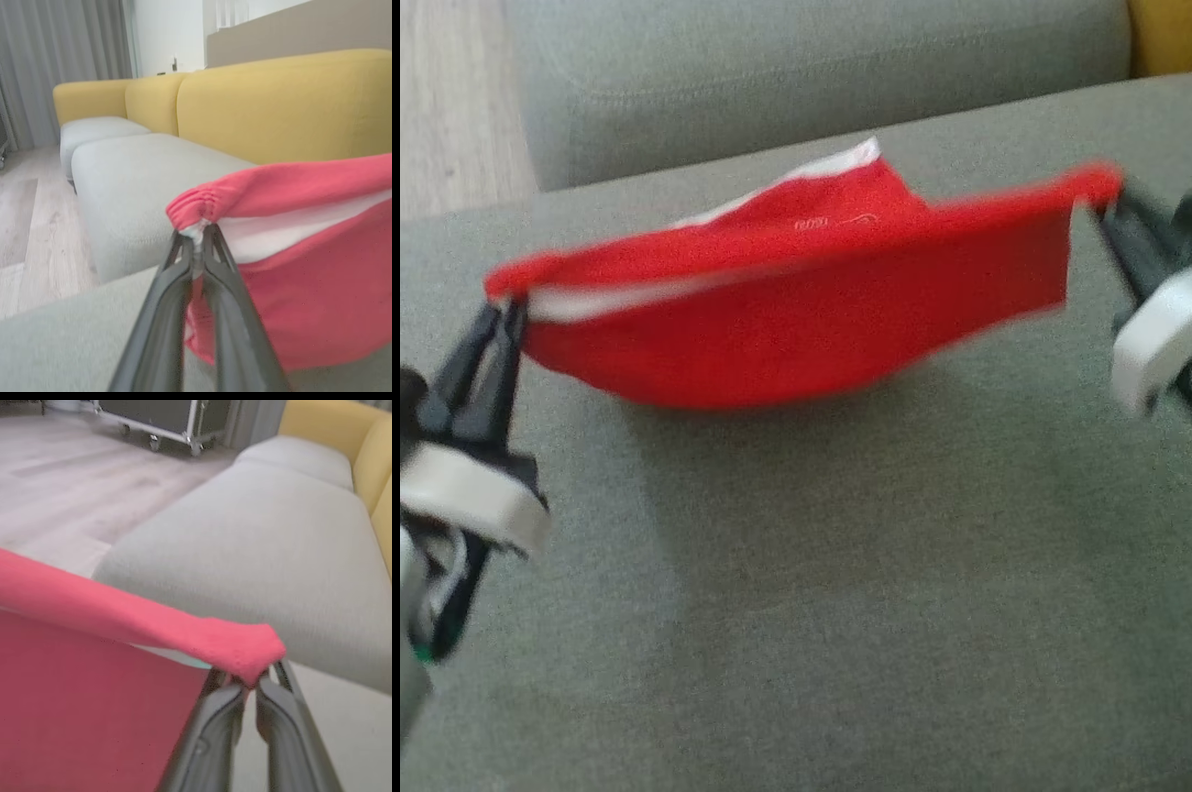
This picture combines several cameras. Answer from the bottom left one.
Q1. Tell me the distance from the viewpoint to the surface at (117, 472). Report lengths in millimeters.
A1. It's roughly 2013 millimeters from the lens.

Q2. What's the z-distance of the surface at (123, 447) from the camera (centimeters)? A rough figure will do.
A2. Around 248 centimeters.

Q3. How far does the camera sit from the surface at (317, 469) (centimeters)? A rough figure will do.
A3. About 158 centimeters from the camera.

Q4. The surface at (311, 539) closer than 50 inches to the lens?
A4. yep

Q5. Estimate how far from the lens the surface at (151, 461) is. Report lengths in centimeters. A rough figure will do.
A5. Looks like 236 centimeters.

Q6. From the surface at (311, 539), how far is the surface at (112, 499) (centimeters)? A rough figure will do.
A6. Straight line: 116 centimeters.

